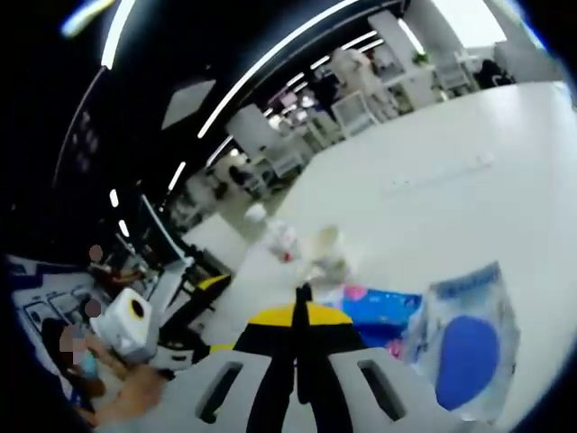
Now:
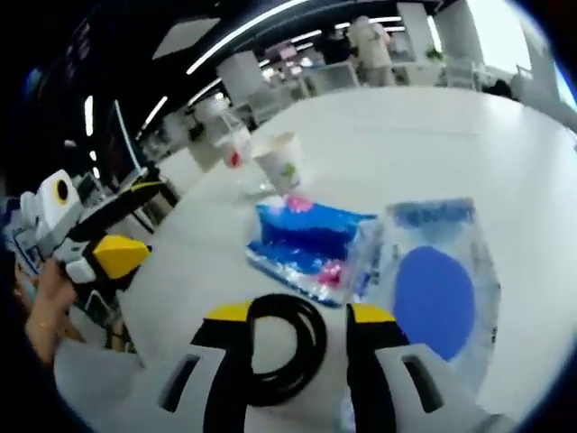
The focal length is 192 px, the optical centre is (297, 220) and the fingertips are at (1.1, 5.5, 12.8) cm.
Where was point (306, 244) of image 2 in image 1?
[368, 330]
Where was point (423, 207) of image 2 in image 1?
[458, 282]
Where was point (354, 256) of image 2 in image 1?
[408, 334]
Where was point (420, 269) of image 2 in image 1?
[459, 335]
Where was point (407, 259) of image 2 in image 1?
[448, 328]
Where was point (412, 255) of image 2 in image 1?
[452, 325]
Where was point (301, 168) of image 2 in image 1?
[349, 258]
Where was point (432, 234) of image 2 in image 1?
[466, 301]
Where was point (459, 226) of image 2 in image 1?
[487, 288]
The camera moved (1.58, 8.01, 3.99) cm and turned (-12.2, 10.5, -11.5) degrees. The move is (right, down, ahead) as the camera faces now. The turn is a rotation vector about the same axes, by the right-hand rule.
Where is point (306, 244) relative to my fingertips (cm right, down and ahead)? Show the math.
Match in image 1: (368, 330)
Lens distortion: too large to triangulate
Estimated depth ≈ 19.7 cm
Right of the camera = (x - centre x) × depth / focal length = (306 - 297) × 19.7 / 192 = 0.9 cm
Down from the camera = (y - centre y) × depth / focal length = (244 - 220) × 19.7 / 192 = 2.5 cm
From the fingertips = (right, down, depth) - fingertips = (0.9, 2.5, 19.7) - (1.1, 5.5, 12.8) = (-0.2, -3.0, 6.9) cm
Between the fingers? no
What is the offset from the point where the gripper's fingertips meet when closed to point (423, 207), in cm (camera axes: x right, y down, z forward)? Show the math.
Match in image 1: (458, 282)
Lens distortion: too large to triangulate
Estimated depth ≈ 16.2 cm
Right of the camera ≈ 12.5 cm
Down from the camera ≈ -1.4 cm
From the fingertips = (right, down, depth) - fingertips = (12.5, -1.4, 16.2) - (1.1, 5.5, 12.8) = (11.4, -6.9, 3.4) cm
Between the fingers? no
